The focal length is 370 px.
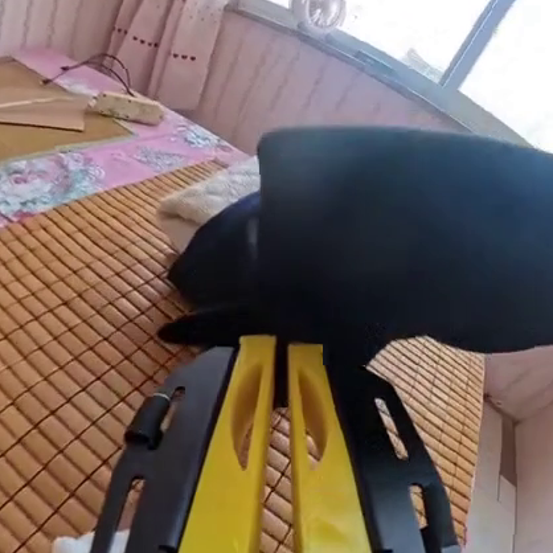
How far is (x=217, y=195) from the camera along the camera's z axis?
53.1 centimetres

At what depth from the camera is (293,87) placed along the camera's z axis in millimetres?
1839

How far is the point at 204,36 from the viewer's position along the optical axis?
73.13 inches

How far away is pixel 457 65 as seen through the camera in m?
1.480

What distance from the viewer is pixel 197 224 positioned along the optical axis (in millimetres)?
511

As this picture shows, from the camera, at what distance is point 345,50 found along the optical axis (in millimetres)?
1687

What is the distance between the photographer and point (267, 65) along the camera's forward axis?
185.7cm
